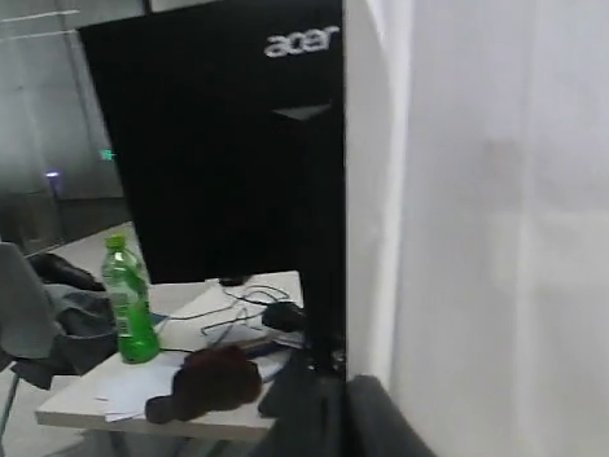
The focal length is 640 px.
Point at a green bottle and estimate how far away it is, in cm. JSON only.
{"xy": [131, 304], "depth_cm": 111.2}
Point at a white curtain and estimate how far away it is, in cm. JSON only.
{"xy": [557, 233], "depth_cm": 59.8}
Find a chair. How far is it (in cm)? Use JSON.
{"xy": [13, 330], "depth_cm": 196.0}
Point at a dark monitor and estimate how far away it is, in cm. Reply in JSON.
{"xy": [222, 144], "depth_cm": 90.3}
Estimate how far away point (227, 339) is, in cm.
117.3
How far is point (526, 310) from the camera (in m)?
0.633
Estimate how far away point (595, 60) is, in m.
0.545
